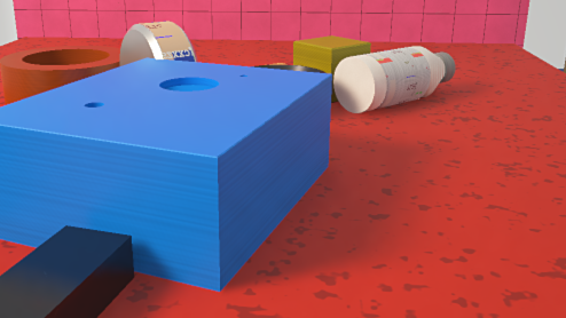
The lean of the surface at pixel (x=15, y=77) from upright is 0°.
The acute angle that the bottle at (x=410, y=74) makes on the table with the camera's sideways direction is 39°.
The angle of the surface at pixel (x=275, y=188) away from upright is 0°.
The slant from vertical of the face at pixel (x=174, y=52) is 36°.
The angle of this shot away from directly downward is 70°.
